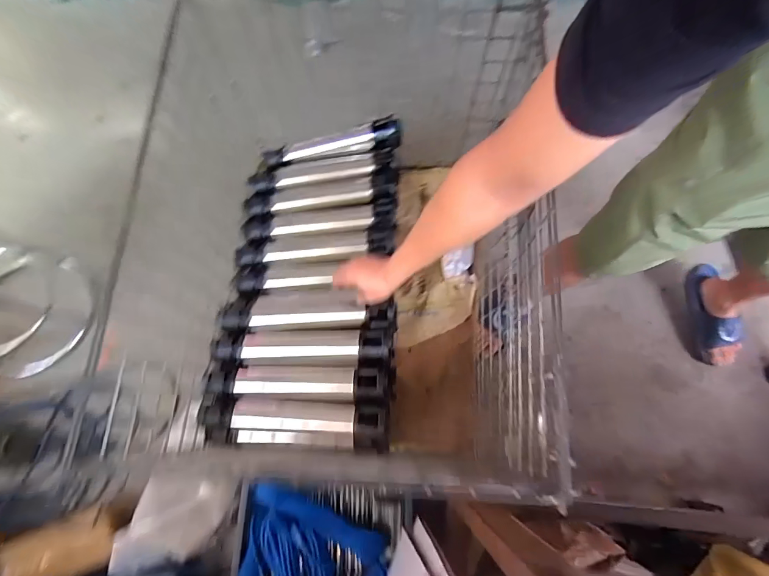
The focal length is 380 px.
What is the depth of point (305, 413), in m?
0.70
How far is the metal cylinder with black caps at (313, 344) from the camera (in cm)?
75.9
